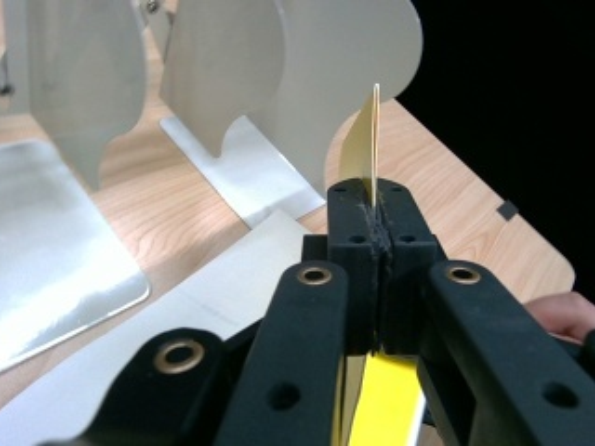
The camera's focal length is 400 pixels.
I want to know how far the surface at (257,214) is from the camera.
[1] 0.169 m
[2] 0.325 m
2

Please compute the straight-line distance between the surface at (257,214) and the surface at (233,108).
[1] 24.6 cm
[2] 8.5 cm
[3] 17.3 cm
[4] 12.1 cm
2

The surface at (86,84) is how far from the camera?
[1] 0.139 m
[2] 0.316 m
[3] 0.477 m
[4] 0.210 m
4

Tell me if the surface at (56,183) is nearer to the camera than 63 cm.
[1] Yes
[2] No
1

